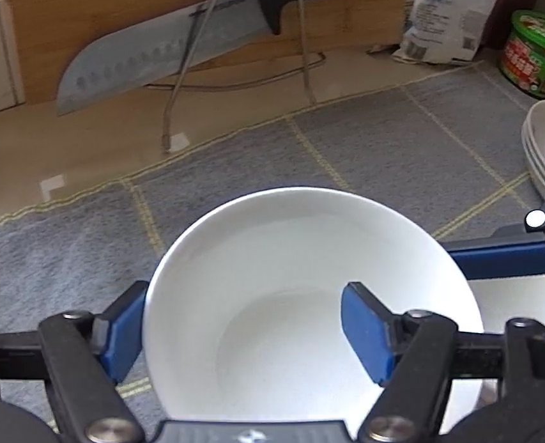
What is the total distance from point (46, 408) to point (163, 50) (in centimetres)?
25.6

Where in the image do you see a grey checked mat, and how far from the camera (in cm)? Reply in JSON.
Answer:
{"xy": [321, 146], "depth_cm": 40.0}

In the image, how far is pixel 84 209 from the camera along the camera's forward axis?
0.316 meters

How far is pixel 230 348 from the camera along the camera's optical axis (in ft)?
0.523

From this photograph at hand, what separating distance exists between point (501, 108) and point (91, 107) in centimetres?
44.0

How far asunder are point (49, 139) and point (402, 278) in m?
0.314

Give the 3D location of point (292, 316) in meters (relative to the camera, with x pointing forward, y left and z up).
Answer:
(0.169, -0.007, -0.034)

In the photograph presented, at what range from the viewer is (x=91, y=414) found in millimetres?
64

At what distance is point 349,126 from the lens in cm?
42.3

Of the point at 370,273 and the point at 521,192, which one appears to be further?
the point at 521,192

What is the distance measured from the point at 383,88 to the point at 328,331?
14.29 inches

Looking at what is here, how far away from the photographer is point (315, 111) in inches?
16.88

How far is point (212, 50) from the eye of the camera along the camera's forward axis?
0.351m

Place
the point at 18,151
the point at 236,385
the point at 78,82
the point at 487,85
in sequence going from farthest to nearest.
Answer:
the point at 487,85 > the point at 18,151 > the point at 78,82 > the point at 236,385

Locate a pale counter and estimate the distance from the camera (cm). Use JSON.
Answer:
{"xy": [14, 190], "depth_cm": 32.2}

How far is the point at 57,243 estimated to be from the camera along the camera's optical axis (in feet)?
0.970

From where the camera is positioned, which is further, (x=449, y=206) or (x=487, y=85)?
(x=487, y=85)

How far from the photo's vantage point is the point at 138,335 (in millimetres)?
126

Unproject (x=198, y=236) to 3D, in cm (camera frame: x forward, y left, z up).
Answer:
(15.2, 2.4, -0.5)
